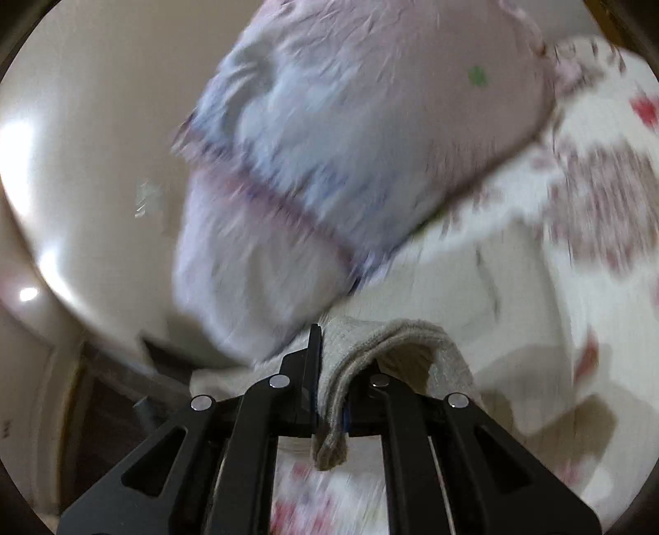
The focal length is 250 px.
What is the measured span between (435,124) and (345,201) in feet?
0.467

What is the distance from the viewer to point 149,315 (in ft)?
2.458

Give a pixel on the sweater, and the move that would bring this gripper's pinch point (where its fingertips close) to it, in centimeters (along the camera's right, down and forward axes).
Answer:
(370, 349), offset (1.3, -1.0, -4.6)

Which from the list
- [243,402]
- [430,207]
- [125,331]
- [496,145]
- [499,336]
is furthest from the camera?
[125,331]

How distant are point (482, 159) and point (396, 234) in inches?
5.86

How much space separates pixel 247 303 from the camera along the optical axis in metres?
0.449

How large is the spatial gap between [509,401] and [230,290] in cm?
43.9

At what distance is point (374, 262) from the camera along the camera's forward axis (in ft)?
1.203

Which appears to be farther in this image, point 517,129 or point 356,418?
point 517,129

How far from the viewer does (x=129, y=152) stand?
390mm

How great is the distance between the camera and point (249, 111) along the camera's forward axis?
257 mm

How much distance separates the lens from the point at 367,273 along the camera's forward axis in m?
0.382

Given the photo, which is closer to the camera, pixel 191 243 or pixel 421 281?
pixel 421 281

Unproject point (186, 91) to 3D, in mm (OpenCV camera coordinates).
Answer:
(-265, -331, 323)

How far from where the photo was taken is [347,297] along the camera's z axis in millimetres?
403

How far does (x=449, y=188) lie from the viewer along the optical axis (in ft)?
0.837

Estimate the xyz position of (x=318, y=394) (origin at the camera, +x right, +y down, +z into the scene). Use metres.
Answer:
(-0.004, 0.041, 0.077)

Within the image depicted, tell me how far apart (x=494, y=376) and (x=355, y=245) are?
0.256m

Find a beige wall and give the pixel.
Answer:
[103,123]
